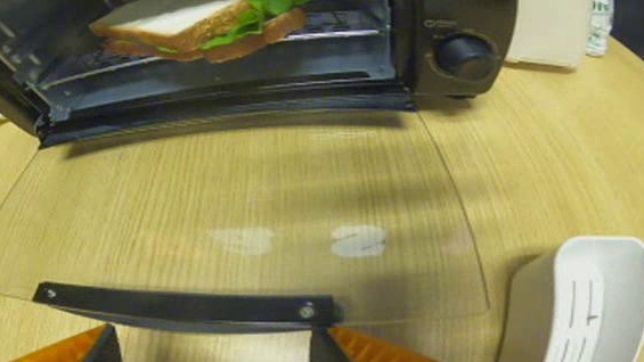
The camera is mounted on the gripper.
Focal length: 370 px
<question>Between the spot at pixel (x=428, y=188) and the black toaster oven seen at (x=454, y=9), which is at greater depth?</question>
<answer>spot at pixel (x=428, y=188)</answer>
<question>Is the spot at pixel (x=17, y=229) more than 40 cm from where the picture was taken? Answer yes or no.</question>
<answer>No.</answer>
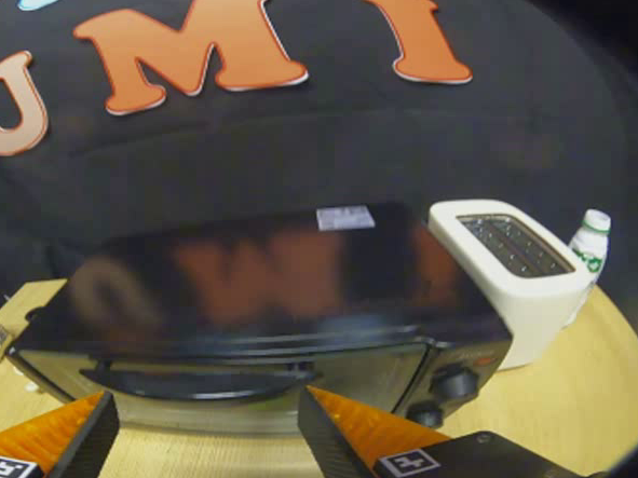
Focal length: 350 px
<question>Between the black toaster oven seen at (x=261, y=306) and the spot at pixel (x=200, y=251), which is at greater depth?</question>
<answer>spot at pixel (x=200, y=251)</answer>
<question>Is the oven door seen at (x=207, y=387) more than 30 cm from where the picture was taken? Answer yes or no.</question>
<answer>No.</answer>
